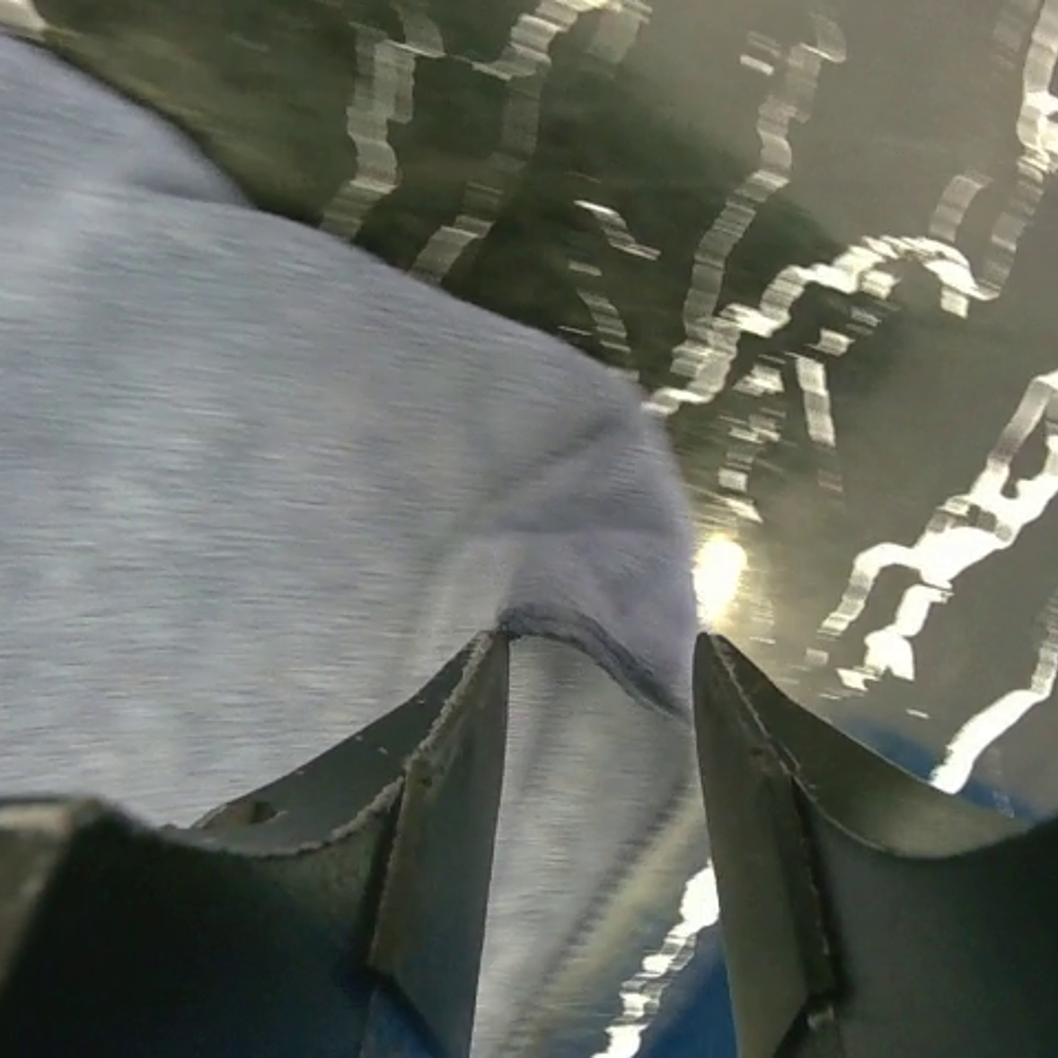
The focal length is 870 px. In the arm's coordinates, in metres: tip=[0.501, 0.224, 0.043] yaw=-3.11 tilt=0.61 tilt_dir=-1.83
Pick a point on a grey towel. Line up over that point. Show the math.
Grey towel: at (225, 474)
Going straight down, the gripper lands at: (578, 607)
Offset right in the image ≈ -0.063 m
Offset up in the image ≈ 0.029 m
Image right, in the arm's axes = (cos(yaw), sin(yaw)) = (cos(-3.11), sin(-3.11)) = (-1.000, -0.032)
Image up, in the arm's axes = (-sin(yaw), cos(yaw)) = (0.032, -1.000)
Move = offset right * image right + offset up * image up = -0.063 * (-1.000, -0.032) + 0.029 * (0.032, -1.000) = (0.064, -0.027) m
Goal = tip + move = (0.501, 0.224) + (0.064, -0.027) = (0.565, 0.197) m
Length of the move = sqrt(0.064^2 + (-0.027)^2) = 0.069 m
Lined up before moving (within 0.02 m)? 0.069 >= 0.02, so no
